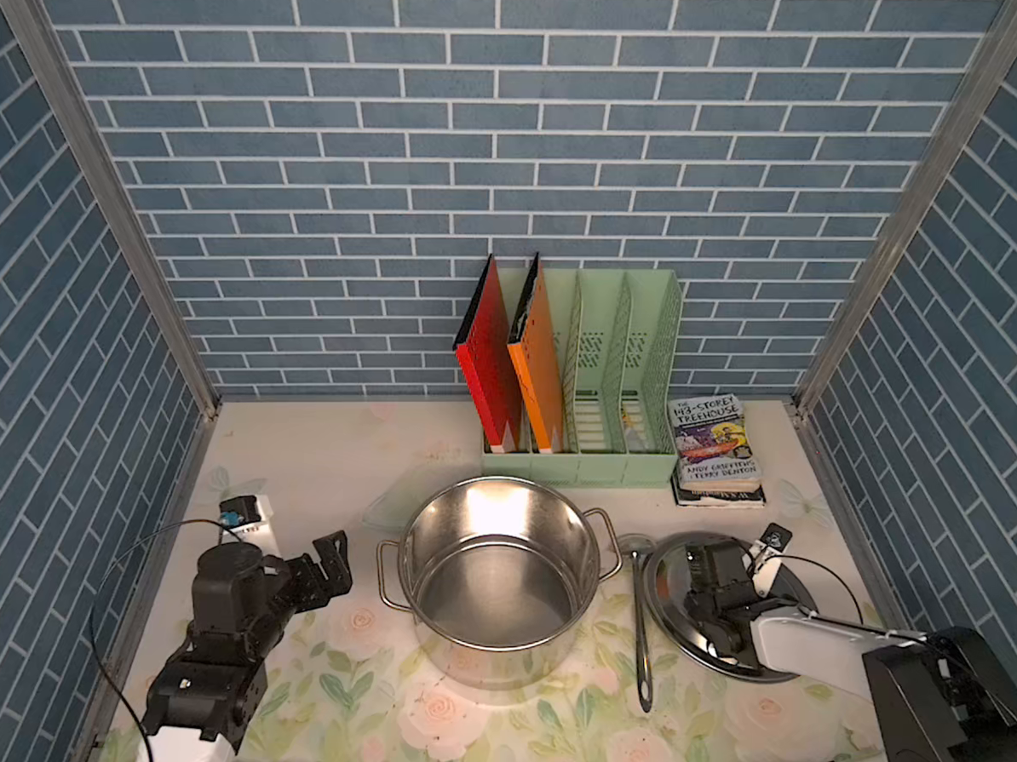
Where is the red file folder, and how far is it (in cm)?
(482, 344), 90.2 cm
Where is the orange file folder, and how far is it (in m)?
(530, 340), 0.905 m
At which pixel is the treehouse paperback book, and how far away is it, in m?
(715, 455), 1.087 m
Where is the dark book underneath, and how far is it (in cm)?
(755, 495), 106.7 cm
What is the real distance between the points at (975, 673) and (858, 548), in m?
0.663
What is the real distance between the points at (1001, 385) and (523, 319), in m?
0.627
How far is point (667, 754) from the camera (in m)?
0.823
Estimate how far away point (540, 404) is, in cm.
96.0
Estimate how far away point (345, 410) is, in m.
1.218
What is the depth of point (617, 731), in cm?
84.0
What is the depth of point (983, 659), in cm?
48.1
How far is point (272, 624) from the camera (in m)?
0.627
